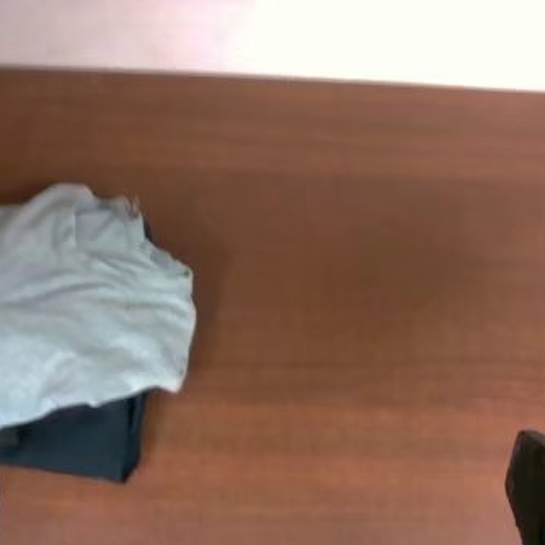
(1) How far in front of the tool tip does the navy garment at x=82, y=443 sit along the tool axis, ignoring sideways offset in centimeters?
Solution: 27 cm more.
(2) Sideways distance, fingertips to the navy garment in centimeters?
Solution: Looks like 15 cm to the left.
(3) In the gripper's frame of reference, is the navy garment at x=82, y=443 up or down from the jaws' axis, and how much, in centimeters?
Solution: It's 26 cm down.
